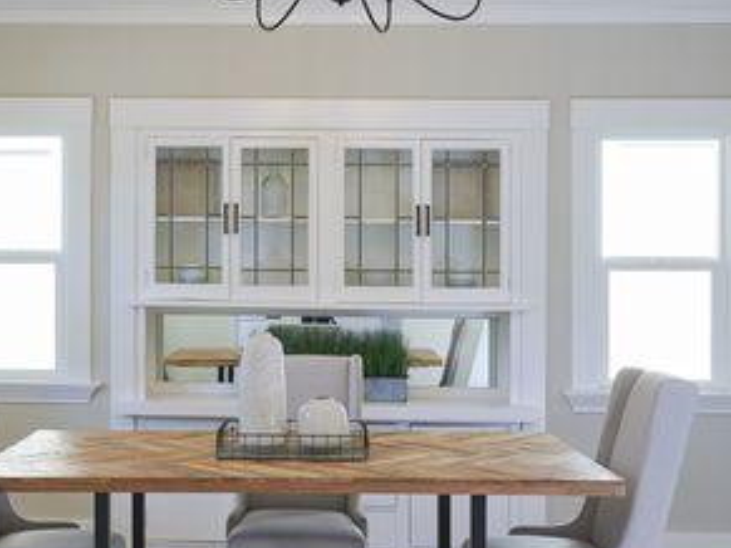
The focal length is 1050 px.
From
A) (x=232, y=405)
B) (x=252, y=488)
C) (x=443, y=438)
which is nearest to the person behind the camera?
(x=252, y=488)

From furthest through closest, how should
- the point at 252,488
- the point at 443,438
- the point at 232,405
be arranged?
the point at 232,405, the point at 443,438, the point at 252,488

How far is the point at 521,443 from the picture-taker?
11.5 feet

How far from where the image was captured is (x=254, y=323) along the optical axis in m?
5.02

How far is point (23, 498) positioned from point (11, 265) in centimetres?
111

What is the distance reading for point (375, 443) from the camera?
3.45 meters

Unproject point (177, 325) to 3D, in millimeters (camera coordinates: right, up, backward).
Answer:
(-923, -252, -5061)

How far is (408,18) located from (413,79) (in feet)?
0.90

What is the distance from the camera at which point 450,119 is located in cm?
482

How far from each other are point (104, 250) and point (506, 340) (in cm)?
192

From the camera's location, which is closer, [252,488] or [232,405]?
[252,488]

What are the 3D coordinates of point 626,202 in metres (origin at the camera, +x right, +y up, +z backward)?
(1.21, 0.33, -4.95)

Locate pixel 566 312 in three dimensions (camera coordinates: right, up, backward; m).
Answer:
(0.92, -0.18, -4.88)

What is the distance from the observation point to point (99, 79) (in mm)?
4805

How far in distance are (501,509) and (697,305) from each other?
1.32 metres

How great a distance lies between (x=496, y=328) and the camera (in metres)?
5.05

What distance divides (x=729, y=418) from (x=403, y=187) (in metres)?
1.83

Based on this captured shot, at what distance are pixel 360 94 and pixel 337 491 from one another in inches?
97.1

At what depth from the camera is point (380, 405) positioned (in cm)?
477

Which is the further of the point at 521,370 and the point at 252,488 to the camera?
the point at 521,370

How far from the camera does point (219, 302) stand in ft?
15.6

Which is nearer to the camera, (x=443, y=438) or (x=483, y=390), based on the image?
(x=443, y=438)

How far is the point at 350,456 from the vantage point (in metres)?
3.12
